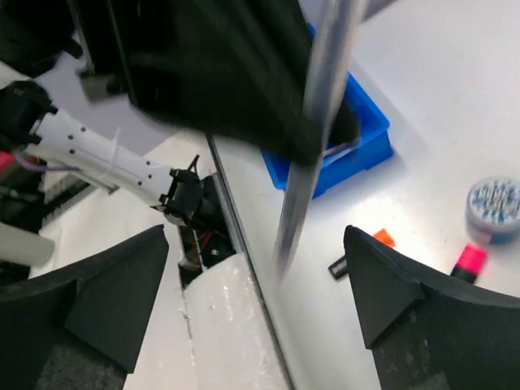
(1) Is the blue tray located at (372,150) on the left or right of the gripper as seen in the photo?
Solution: Right.
(2) What depth would a depth sensor at the camera report for the grey pen?
Solution: 7.2cm.
(3) The blue tray: how far in front of the fingers, along the direction the hand points?
Solution: 29.6cm.
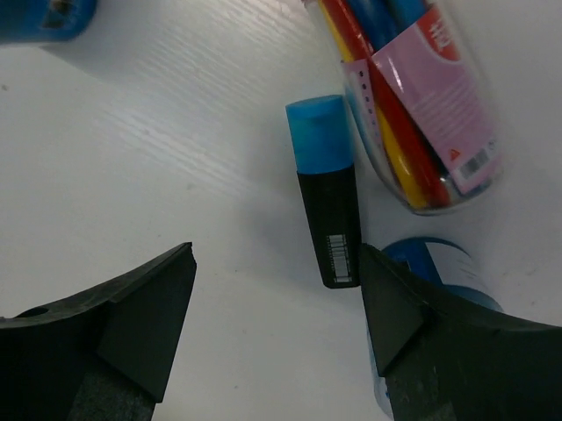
(4) Is the blue cap located at (319,124) on the left or right of the gripper as seen in the photo?
Solution: Right.
(5) What depth would a depth sensor at the camera report for the blue cap located at (319,124)?
Solution: 15.2cm.
